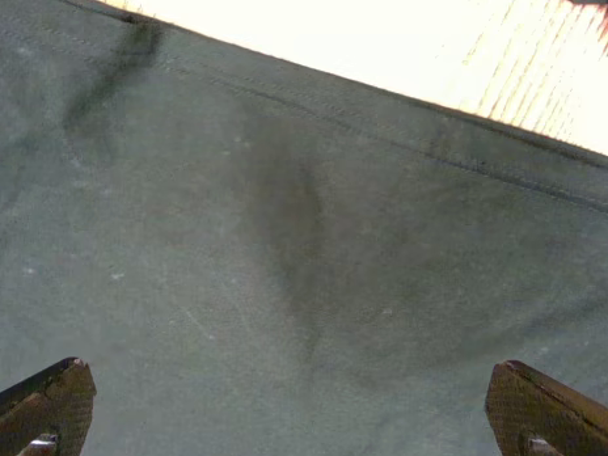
### Which is the closer of the two, the surface at <530, 417> or the surface at <485, 13>? Reply in plain English.
The surface at <530, 417> is nearer.

### How distant is the surface at <307, 87> from the surface at <163, 313>? Give it in mm. A rough figure will do. Reply in plain English.
135 mm

### If you stretched a string from the surface at <485, 13> straight to the surface at <43, 363>, how long would it be? Give it in mm. A rough figure will do. Reply in plain English.
284 mm

